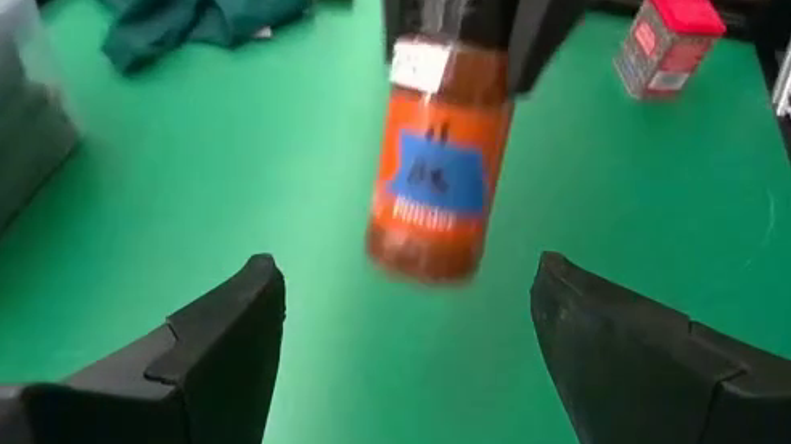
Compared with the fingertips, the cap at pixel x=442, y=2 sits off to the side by 1.6cm right.
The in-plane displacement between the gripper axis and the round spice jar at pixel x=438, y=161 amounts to 1.6cm right and 0.5cm up.
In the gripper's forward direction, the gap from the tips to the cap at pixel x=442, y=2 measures 7.8cm.
